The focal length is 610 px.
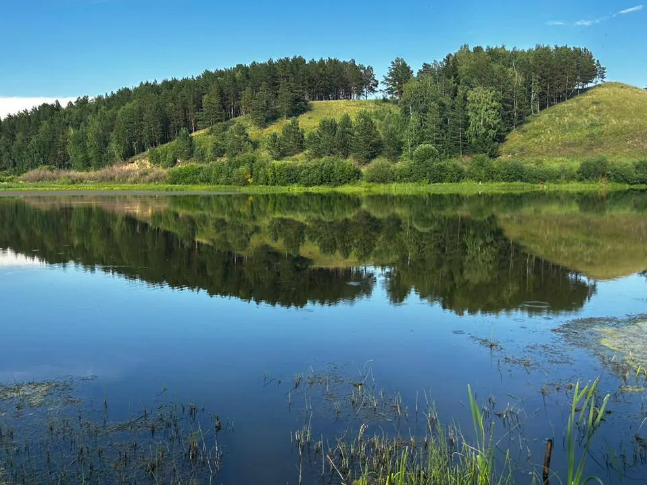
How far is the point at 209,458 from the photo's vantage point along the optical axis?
8221mm

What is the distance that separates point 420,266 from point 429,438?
15.8m

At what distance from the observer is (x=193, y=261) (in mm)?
25496

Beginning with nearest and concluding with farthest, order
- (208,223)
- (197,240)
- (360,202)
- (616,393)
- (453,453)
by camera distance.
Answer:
1. (453,453)
2. (616,393)
3. (197,240)
4. (208,223)
5. (360,202)

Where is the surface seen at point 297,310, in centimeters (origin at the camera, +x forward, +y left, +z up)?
(1719, 76, -193)

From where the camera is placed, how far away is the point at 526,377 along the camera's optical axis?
11.8m

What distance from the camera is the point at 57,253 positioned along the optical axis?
27.8m

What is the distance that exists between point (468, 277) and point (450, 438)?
1385cm

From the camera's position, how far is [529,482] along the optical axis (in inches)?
307

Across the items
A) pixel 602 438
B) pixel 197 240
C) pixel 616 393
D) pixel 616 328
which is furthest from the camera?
pixel 197 240

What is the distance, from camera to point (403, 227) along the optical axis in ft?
124

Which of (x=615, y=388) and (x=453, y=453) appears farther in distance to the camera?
(x=615, y=388)

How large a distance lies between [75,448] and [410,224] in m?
32.8

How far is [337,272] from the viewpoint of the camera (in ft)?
76.0

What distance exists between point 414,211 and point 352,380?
129 ft

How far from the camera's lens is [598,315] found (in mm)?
16823

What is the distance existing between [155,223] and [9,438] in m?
33.9

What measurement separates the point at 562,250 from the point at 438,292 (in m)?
11.7

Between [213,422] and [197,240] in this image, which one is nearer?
[213,422]

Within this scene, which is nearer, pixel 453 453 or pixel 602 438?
pixel 453 453

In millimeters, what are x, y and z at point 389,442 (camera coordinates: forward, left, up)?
(8716, -932, -2840)

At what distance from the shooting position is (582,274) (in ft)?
75.7

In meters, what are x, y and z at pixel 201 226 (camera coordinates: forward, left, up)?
(39.33, 8.05, 1.04)
